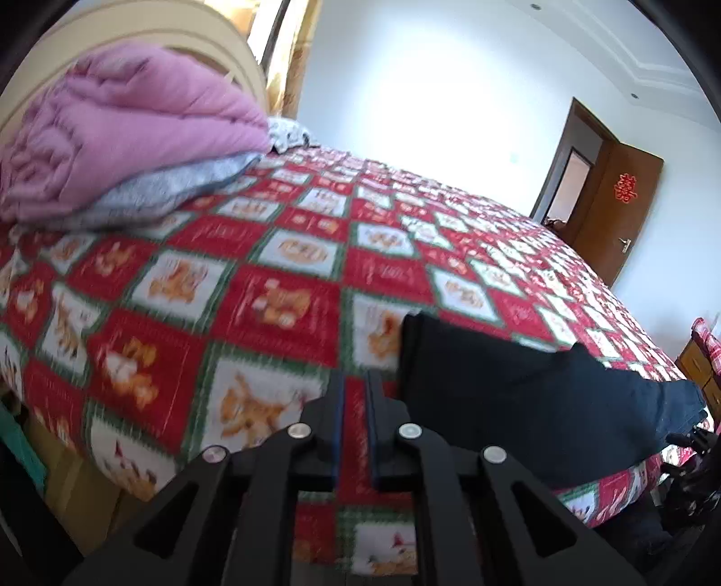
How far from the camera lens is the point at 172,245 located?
0.240 m

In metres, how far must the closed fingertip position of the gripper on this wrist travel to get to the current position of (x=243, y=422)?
0.079

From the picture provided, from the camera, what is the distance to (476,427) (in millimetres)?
168

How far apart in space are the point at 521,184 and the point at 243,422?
297.0cm

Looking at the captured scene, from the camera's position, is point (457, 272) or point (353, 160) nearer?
point (457, 272)

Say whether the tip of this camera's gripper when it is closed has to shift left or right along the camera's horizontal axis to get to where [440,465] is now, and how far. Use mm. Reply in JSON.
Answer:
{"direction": "right", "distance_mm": 23}

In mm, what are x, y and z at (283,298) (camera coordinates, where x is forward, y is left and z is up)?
(229, 58, 8)

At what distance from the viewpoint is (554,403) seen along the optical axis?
19.7 centimetres

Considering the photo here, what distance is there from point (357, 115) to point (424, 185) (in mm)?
1470

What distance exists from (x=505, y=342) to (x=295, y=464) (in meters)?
0.234

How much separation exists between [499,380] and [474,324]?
0.264 ft

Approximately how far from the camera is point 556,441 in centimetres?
16.9

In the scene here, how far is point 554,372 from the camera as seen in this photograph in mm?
223

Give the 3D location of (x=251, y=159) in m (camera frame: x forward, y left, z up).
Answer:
(0.512, 0.221, 0.323)

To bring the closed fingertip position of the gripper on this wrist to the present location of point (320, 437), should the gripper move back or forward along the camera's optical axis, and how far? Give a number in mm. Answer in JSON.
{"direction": "back", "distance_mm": 58}

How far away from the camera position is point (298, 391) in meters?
0.175

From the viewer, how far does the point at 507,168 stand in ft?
6.870

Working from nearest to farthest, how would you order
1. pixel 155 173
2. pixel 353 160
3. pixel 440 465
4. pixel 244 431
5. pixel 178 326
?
pixel 440 465
pixel 244 431
pixel 178 326
pixel 155 173
pixel 353 160

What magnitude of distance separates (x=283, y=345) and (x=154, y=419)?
4.20 inches

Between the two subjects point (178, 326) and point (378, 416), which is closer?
point (378, 416)

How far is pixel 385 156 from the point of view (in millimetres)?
2133

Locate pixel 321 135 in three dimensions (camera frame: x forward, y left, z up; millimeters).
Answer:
(2027, 267, 1471)

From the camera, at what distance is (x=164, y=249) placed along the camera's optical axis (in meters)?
0.232

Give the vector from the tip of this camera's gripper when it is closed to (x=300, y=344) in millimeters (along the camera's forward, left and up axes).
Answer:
(70, 38, 8)

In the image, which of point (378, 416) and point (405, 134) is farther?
point (405, 134)

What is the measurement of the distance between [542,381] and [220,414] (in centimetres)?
27.3

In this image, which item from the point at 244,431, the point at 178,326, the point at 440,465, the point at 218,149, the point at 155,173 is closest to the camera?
the point at 440,465
